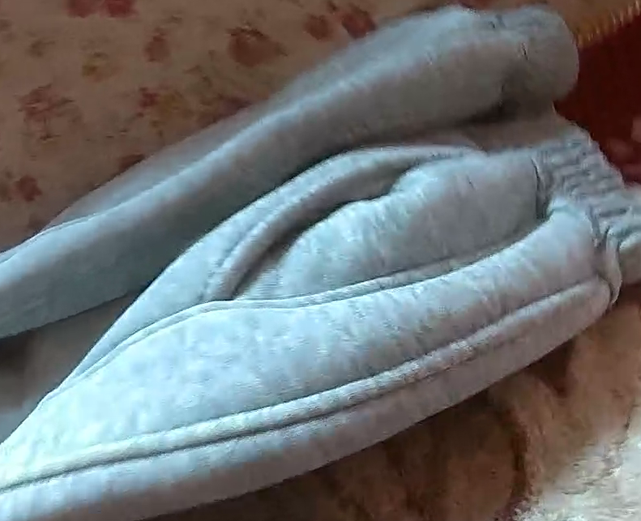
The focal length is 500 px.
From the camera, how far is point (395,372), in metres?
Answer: Roughly 0.114 metres.
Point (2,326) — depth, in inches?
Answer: Roughly 7.7 inches.
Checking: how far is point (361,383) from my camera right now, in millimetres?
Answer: Roughly 112 millimetres.
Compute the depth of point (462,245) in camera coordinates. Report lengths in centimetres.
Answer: Roughly 14.1 centimetres.
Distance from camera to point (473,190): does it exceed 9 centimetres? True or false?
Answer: True.
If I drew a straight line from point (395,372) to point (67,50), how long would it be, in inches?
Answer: Roughly 12.6 inches.
